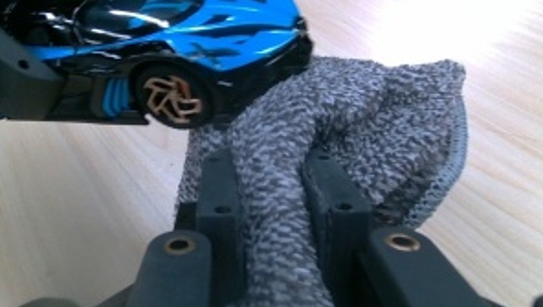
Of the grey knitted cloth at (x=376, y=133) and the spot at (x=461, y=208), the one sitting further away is the spot at (x=461, y=208).
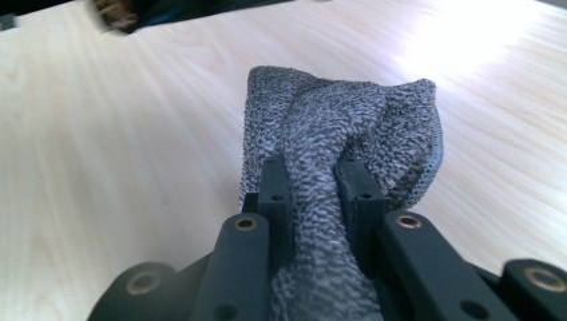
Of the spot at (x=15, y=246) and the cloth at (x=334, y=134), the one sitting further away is the spot at (x=15, y=246).
